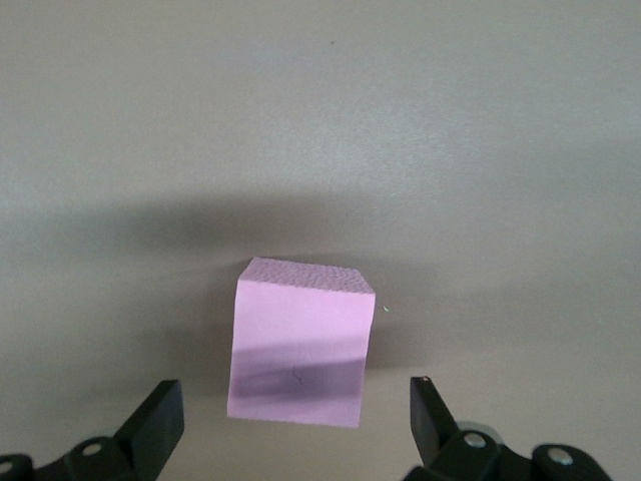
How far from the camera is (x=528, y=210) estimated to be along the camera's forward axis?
22.2cm

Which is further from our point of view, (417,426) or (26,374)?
(26,374)

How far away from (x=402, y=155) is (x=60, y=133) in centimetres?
18.3

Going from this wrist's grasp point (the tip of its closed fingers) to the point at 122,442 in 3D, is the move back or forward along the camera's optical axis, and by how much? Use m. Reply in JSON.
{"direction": "back", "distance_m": 0.053}

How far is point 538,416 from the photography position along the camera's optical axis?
0.790 feet

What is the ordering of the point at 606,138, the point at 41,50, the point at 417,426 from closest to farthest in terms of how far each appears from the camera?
the point at 417,426 < the point at 41,50 < the point at 606,138

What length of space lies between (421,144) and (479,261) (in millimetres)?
75

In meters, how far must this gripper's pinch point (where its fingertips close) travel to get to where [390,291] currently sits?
0.085

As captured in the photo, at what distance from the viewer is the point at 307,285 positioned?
16.4 cm

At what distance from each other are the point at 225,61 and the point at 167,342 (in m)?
0.158

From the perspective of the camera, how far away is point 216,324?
0.728 ft

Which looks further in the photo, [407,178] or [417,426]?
[407,178]

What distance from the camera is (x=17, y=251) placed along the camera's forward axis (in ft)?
0.690

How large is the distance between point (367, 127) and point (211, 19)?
0.098 metres

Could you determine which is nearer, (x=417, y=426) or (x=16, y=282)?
(x=417, y=426)

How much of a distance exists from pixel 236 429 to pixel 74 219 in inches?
5.97

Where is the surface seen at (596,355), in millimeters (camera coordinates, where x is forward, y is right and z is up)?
(237, 169, -70)

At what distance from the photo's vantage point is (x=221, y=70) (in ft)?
0.667

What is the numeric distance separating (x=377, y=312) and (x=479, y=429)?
0.101 meters

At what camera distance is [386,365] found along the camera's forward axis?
231 mm

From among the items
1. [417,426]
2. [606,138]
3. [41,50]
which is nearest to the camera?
[417,426]

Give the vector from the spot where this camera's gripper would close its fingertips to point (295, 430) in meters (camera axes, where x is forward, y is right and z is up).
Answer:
(0.070, -0.006, -0.054)

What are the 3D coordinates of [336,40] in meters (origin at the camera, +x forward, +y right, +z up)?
(0.204, 0.007, 0.107)

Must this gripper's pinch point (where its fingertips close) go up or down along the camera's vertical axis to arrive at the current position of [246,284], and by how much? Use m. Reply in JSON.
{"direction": "up", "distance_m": 0.043}

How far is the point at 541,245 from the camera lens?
0.739 ft

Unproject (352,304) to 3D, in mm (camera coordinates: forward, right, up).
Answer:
(158, 12, -25)

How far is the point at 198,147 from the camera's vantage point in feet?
0.682
